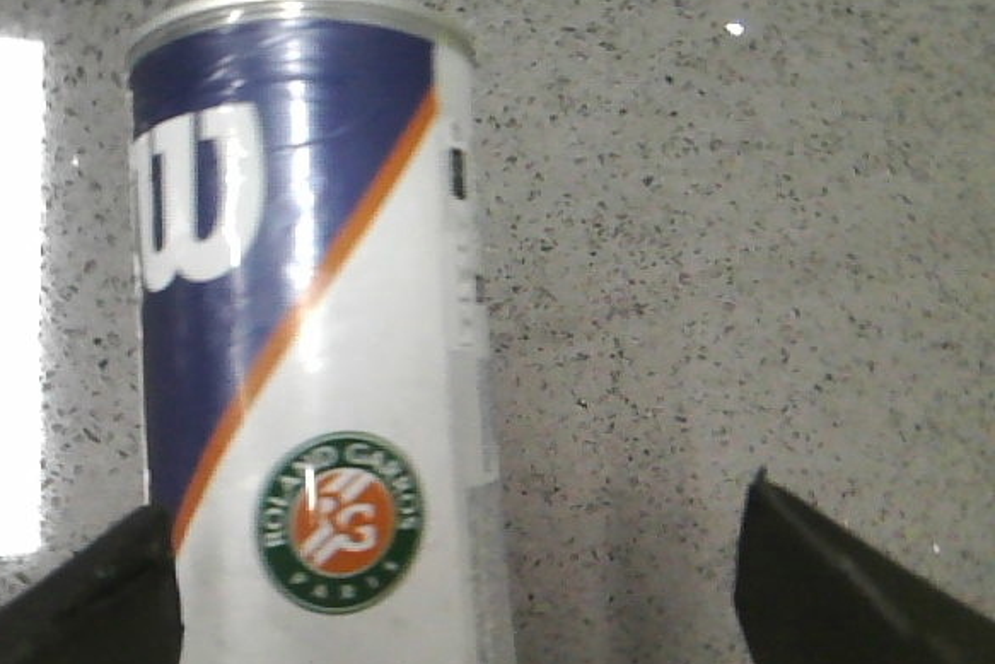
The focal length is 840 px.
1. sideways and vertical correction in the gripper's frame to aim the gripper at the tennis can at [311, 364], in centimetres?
2.2 to the left and 2.4 up
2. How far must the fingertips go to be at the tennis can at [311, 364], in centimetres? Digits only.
3.4
